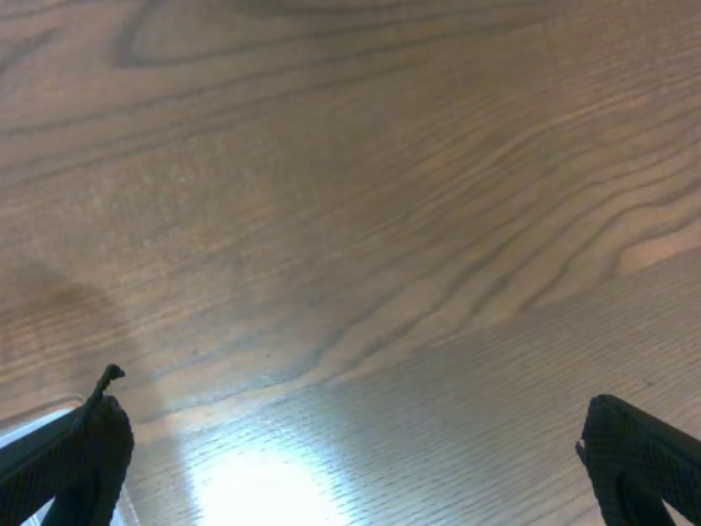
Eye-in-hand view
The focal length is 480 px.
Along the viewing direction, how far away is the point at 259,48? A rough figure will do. Roughly 0.32 meters from the viewpoint.
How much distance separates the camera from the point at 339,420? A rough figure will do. Roughly 0.33 meters from the viewpoint.
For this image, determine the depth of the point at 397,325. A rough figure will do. Depth: 0.33 meters.
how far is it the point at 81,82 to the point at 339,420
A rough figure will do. My estimate is 0.29 meters.
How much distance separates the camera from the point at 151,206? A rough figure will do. About 0.32 meters from the camera.
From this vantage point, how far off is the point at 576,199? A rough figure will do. 0.34 meters from the camera.
